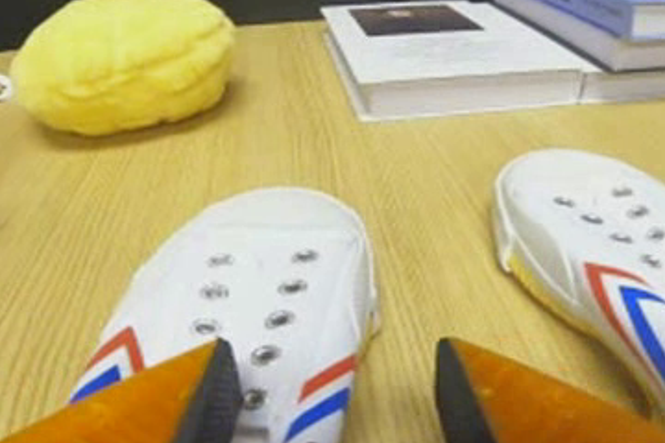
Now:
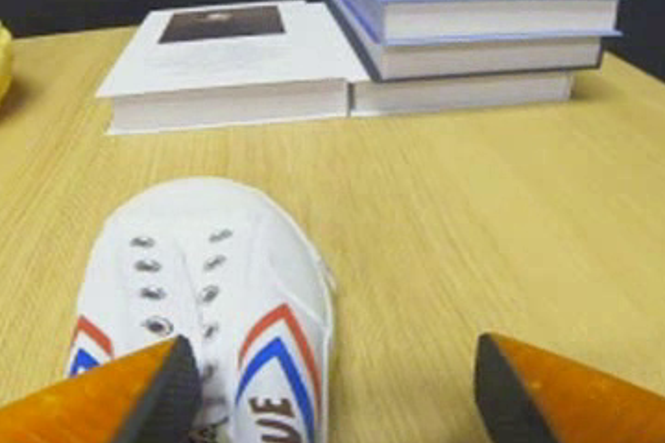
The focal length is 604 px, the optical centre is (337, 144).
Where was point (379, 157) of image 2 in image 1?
[632, 140]
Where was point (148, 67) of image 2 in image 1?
[385, 57]
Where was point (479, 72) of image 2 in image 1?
out of view
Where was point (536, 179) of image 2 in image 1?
out of view
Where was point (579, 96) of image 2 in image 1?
out of view
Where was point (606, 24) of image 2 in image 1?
out of view
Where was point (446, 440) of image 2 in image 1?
out of view
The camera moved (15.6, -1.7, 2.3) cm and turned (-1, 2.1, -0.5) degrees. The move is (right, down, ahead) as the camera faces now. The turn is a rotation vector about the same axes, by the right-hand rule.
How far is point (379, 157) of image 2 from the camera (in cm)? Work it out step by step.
In image 1: (632, 140)
Lens distortion: too large to triangulate
Depth ≈ 34.6 cm
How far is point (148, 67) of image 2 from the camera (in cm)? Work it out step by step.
In image 1: (385, 57)
Lens distortion: too large to triangulate
Depth ≈ 42.5 cm
